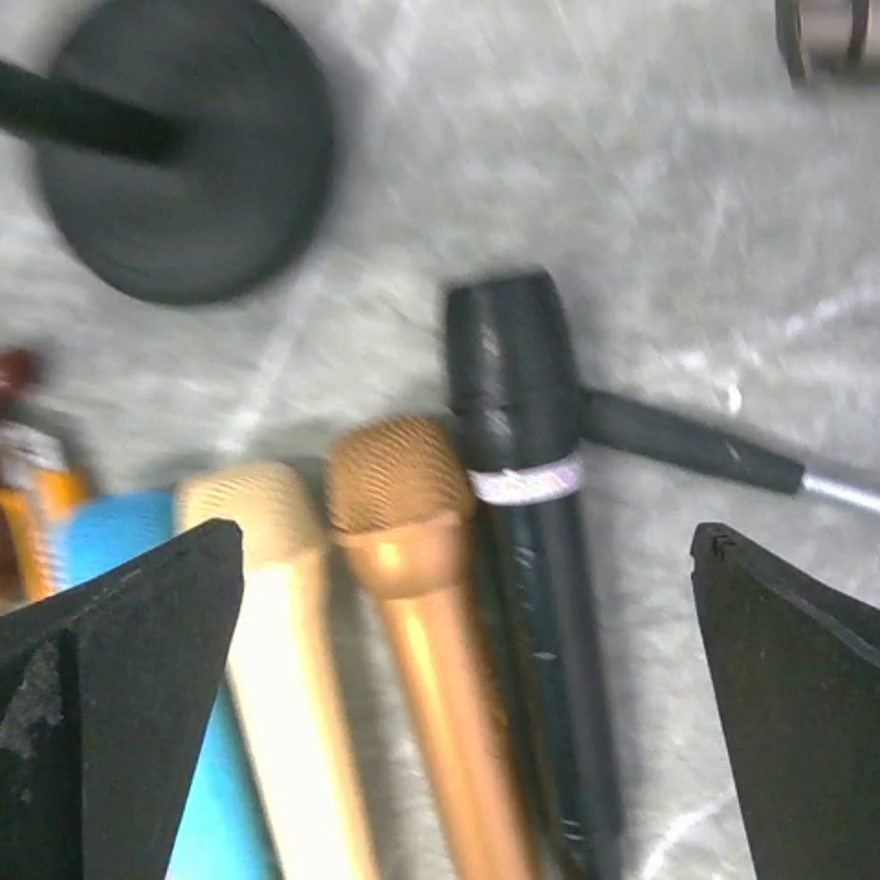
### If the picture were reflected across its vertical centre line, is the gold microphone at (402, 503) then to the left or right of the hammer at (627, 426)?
right

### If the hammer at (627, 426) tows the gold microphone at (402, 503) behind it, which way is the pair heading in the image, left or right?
right

